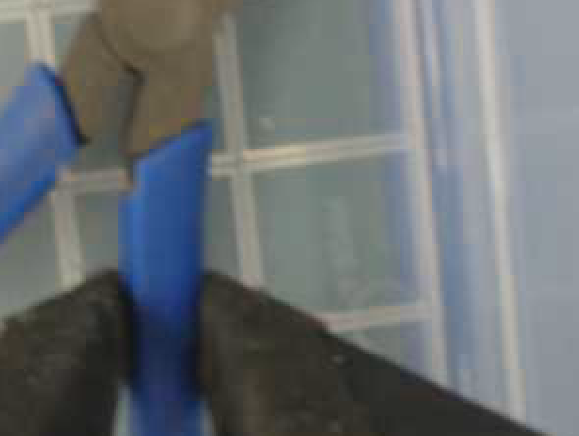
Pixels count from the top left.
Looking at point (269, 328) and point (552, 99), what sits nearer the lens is point (269, 328).
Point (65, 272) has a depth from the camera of 7.3 inches.
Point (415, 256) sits 7.6 inches from the camera.
